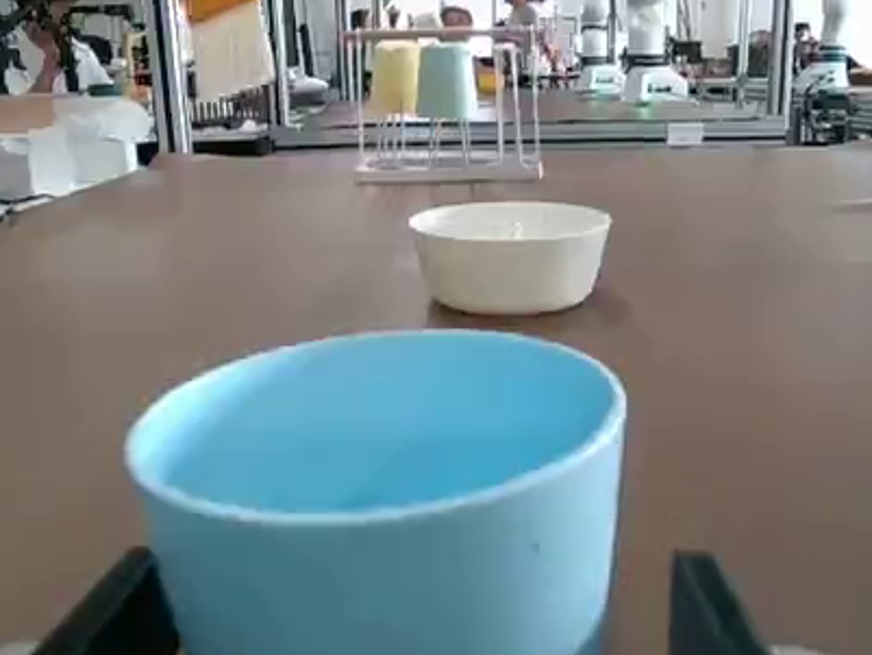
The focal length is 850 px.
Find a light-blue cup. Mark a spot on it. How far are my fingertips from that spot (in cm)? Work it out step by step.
Where the fingertips would meet: at (428, 562), depth: about 15.6 cm
Light-blue cup: at (366, 612), depth: about 10.1 cm
Ahead = object depth - fingertip depth = 10.1 - 15.6 = -5.5 cm
Right of the fingertips: about -0.5 cm
Down from the fingertips: about -1.2 cm
Total distance = sqrt(ahead^2 + right^2 + down^2) = sqrt((-5.5)^2 + (-0.5)^2 + (-1.2)^2) = 5.7 cm
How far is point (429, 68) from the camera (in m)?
1.01
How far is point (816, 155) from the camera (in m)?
1.17
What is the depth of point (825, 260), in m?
0.58
